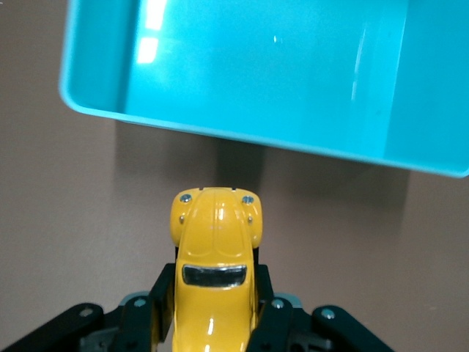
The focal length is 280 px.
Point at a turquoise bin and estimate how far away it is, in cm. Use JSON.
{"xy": [357, 80], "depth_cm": 32.3}
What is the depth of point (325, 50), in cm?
31.3
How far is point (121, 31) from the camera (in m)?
0.249
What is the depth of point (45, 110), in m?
0.261
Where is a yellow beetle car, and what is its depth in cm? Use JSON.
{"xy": [215, 221], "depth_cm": 13.9}
